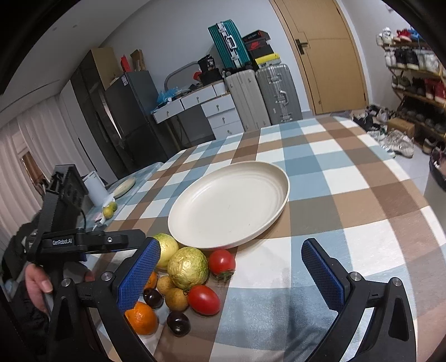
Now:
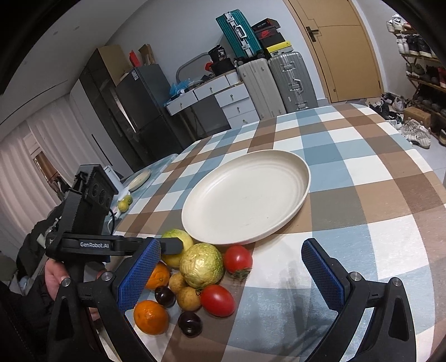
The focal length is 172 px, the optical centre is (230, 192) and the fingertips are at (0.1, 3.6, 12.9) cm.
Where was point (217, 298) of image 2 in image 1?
[203, 298]
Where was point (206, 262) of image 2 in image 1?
[192, 264]
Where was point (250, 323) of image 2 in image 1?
[236, 320]
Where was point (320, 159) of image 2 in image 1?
[300, 170]
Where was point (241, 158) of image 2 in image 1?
[225, 169]
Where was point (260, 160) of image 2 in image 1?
[243, 170]
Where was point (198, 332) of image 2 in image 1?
[186, 331]
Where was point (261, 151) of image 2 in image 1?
[244, 162]
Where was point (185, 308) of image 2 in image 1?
[173, 308]
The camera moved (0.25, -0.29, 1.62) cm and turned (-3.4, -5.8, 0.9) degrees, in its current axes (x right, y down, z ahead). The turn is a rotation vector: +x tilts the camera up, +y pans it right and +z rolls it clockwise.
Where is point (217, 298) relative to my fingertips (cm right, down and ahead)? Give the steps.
Match in image 1: (203, 298)
Lens distortion: noticeable, but triangulation still works here
Without the rotation = (203, 298) rotated by (3.4, 5.8, -0.9) degrees = (223, 284)
Parallax in y = 284 - 298 = -14 px
Pixels from centre = 284 - 192 = 92 px
Depth = (focal length * move down - pixels from centre * move ahead) / parallax = (172 * (-0.29) - 92 * 1.62) / (-14) = (-49.88 - 149.04) / (-14) = -198.92 / (-14) = 14.2 cm
Right of the camera: about -1.3 cm
Down from the camera: about 10.2 cm
From the fingertips = (right, down, depth) - fingertips = (-1.3, 10.2, 14.2) - (0.1, 3.6, 12.9) = (-1.4, 6.6, 1.3) cm
Is that point where the fingertips would close? no
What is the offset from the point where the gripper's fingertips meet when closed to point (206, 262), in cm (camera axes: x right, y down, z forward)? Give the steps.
Match in image 1: (192, 264)
Lens distortion: small
Without the rotation = (192, 264) rotated by (3.4, 5.8, -0.9) degrees = (212, 252)
Parallax in y = 252 - 262 = -10 px
Pixels from centre = 252 - 192 = 60 px
Depth = (focal length * move down - pixels from centre * move ahead) / parallax = (172 * (-0.29) - 60 * 1.62) / (-10) = (-49.88 - 97.2) / (-10) = -147.08 / (-10) = 14.7 cm
Right of the camera: about -2.3 cm
Down from the camera: about 6.4 cm
From the fingertips = (right, down, depth) - fingertips = (-2.3, 6.4, 14.7) - (0.1, 3.6, 12.9) = (-2.4, 2.8, 1.8) cm
Is that point where the fingertips would close? no
